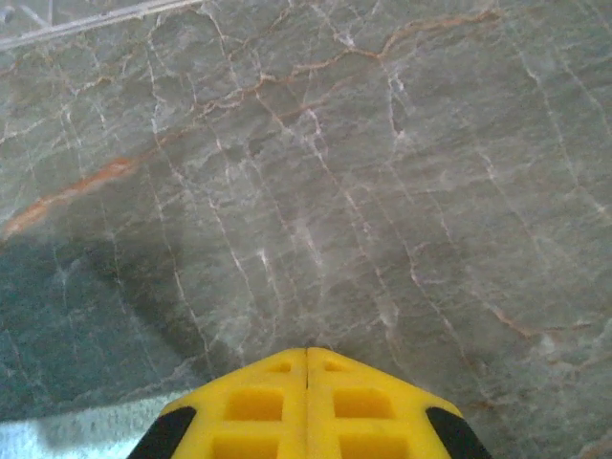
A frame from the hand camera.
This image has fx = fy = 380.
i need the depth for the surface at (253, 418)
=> 7.2 centimeters
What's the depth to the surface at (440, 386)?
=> 8.7 centimeters
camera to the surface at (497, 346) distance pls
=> 8.5 centimeters
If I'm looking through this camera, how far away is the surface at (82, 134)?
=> 12.2 centimeters
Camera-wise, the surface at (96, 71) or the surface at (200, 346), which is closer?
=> the surface at (200, 346)
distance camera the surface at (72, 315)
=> 11.5 centimeters
